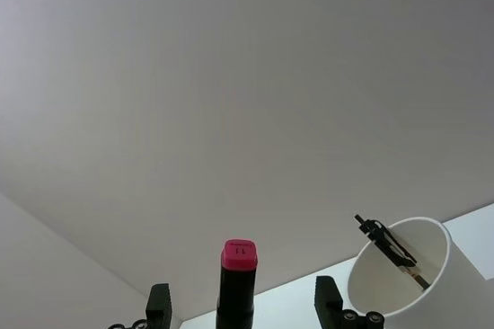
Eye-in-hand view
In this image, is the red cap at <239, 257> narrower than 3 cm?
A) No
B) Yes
B
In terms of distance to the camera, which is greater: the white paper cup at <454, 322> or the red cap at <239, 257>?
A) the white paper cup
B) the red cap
A
